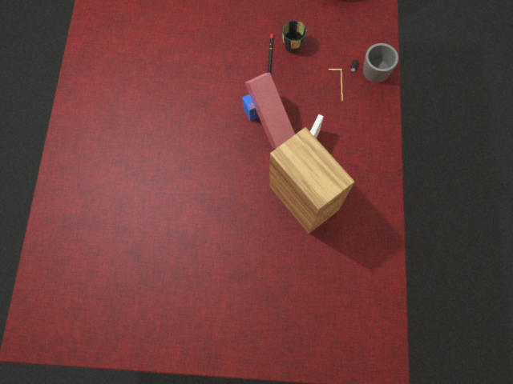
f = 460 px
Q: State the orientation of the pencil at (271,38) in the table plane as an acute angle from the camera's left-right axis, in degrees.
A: 86
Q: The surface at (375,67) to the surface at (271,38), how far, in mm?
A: 234
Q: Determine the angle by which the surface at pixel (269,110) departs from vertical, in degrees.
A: 57
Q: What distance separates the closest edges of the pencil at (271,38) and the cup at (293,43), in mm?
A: 25
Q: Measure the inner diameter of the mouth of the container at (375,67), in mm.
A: 55
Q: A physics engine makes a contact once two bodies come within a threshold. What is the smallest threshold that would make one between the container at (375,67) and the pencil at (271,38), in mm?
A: 193
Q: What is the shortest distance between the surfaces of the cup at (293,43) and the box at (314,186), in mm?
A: 247
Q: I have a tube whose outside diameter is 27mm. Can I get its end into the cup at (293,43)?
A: Yes.
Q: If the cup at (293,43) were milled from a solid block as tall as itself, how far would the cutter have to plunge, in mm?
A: 50
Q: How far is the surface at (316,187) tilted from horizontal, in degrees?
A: 0
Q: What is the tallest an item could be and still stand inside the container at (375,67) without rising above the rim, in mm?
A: 45
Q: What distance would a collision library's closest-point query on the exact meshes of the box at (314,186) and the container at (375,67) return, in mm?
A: 237
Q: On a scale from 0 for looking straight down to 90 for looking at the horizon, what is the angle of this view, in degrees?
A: 17
